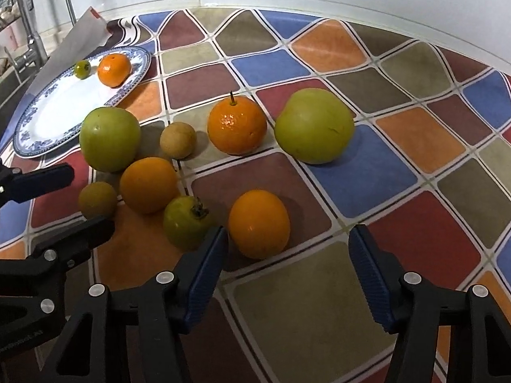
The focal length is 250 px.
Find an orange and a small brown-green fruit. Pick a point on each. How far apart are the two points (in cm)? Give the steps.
Orange: pixel (258, 223), depth ≈ 11.4 cm
Small brown-green fruit: pixel (97, 199), depth ≈ 12.1 cm
Gap in the image plane ≈ 10.6 cm
Depth gap = 12.1 - 11.4 = 0.7 cm
Distance = sqrt(gap in the image plane^2 + depth gap^2) = sqrt(10.6^2 + 0.7^2) = 10.6 cm
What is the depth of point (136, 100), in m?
0.216
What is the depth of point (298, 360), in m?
0.092
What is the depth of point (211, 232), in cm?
10.7
